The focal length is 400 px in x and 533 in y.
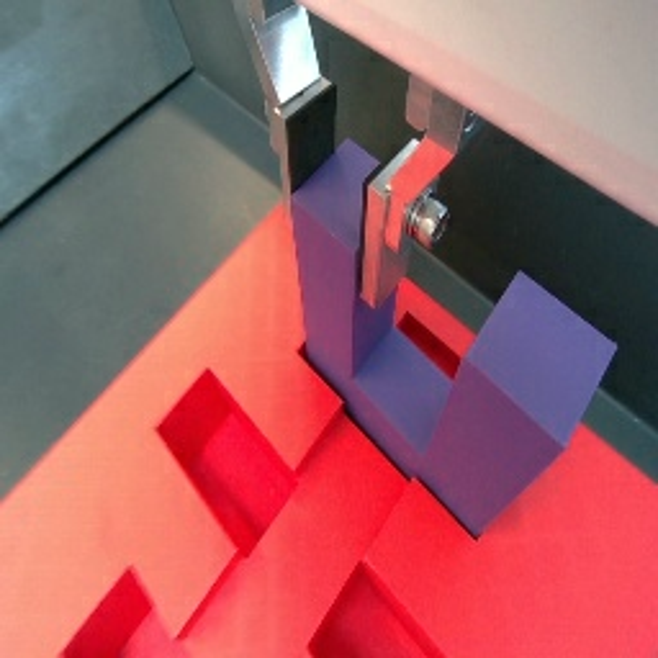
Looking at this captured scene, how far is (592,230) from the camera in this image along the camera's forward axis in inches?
8.46

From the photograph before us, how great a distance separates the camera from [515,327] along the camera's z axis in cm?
11.2

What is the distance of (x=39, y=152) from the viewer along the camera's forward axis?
0.34m

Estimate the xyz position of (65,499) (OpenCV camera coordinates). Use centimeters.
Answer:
(-11.7, 5.9, 18.2)

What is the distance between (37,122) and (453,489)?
392 millimetres

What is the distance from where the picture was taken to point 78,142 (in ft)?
1.16

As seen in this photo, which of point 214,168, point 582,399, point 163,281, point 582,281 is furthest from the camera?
point 214,168

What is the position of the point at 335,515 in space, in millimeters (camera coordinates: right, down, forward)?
(6, 63, 179)

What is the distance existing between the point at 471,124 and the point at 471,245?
18.0cm

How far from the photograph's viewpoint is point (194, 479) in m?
0.23

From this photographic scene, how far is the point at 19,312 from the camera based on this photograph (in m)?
0.29

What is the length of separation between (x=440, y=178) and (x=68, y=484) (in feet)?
0.81

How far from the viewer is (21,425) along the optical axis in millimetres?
258

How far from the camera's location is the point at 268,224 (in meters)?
0.24

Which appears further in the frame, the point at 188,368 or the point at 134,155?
the point at 134,155

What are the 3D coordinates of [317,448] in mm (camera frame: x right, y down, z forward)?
(-2, 43, 191)

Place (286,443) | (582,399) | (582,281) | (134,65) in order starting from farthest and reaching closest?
(134,65) → (582,281) → (286,443) → (582,399)

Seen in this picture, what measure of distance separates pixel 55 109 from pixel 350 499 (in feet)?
1.18

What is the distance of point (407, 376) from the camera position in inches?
7.16

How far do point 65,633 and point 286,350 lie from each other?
0.13 m

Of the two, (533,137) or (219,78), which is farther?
(219,78)

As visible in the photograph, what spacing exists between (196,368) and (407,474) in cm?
11.1

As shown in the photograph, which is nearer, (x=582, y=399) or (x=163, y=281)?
(x=582, y=399)
